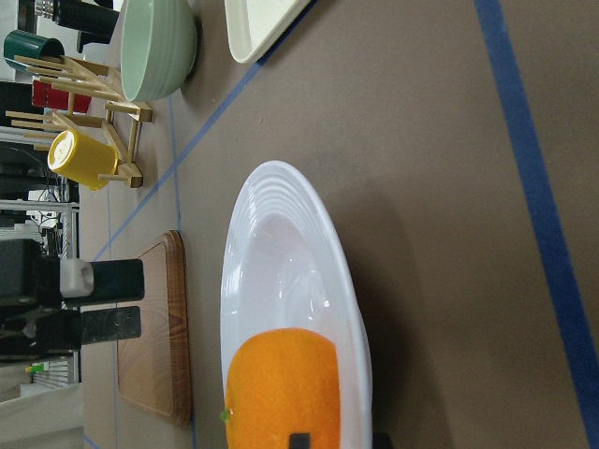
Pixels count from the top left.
Prompt: Guess how far the orange seen at (281,389) is from the lens.
Response: 7.3 in.

Prompt: how far between the orange seen at (281,389) and the surface at (233,134)
Response: 10.2 in.

Prompt: How far apart, point to point, are the surface at (425,225) and the surface at (99,409)?
Response: 36.2 in.

Prompt: Give the depth of the surface at (65,300) relative to the camera.
Response: 10.2 in.

Prompt: Which object lies further away from the lens, the surface at (99,409) or the surface at (470,50)?
Response: The surface at (99,409).

Prompt: So how far away from us is the surface at (42,399) in this picture?
Response: 61.8 in.

Prompt: Nearer to camera: the surface at (149,145), or the surface at (425,225)?
Response: The surface at (425,225).

